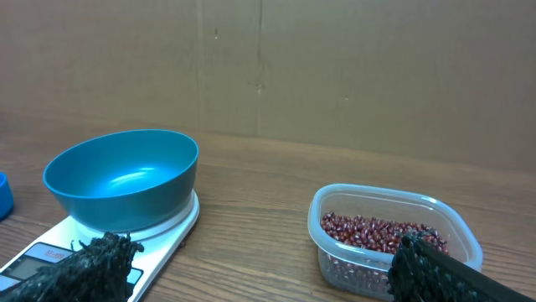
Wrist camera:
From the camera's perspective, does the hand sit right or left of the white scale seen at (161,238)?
right
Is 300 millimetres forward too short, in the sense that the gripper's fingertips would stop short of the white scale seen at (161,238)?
No
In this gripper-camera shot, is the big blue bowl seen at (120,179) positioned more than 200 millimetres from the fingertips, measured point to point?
Yes
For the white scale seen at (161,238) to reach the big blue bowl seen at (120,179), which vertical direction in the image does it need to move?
up
